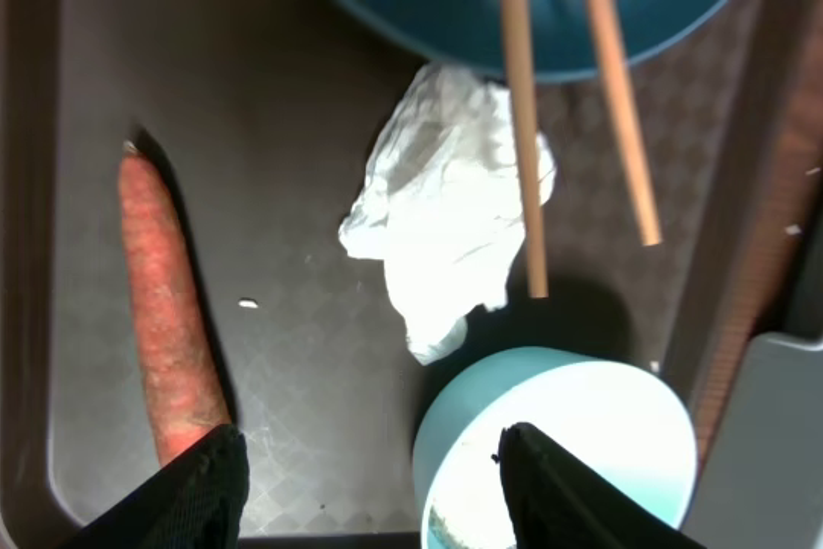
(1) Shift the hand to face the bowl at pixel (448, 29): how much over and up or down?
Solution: 27 millimeters right / 73 millimeters up
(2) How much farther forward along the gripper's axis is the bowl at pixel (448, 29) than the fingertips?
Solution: About 110 millimeters
